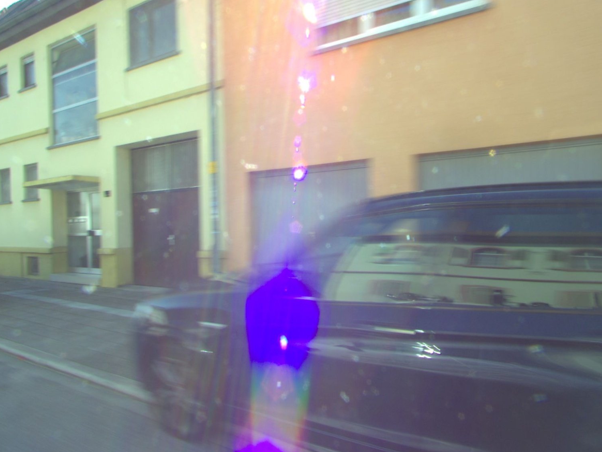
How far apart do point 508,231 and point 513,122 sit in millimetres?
4135

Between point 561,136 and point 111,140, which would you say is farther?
point 111,140

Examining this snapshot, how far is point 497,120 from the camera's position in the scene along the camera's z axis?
5.33 meters

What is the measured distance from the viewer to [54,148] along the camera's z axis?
1030 cm

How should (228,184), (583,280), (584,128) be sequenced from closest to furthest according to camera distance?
(583,280)
(584,128)
(228,184)

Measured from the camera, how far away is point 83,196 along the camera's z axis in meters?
11.3

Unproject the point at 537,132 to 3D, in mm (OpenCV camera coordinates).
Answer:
(2978, -1139, 5099)

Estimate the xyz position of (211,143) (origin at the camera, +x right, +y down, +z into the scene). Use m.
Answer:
(-1.75, -1.55, 7.63)

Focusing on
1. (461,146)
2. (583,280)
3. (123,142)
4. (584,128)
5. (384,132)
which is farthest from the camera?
(123,142)

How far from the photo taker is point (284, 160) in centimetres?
687

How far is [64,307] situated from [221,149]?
159 inches

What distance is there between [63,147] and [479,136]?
983 cm

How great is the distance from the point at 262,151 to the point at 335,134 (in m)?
1.42

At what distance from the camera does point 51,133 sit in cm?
1044

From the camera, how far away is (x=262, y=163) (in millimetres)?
7108

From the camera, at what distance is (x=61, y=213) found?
10.7 metres

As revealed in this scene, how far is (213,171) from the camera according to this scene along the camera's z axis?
23.1 ft

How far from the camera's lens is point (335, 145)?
6411 mm

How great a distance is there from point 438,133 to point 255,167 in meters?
3.17

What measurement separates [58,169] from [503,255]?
37.2 feet

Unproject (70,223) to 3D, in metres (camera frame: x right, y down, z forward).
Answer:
(-6.40, -0.07, 10.72)

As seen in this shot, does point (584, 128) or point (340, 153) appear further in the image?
point (340, 153)

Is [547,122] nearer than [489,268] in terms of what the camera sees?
No
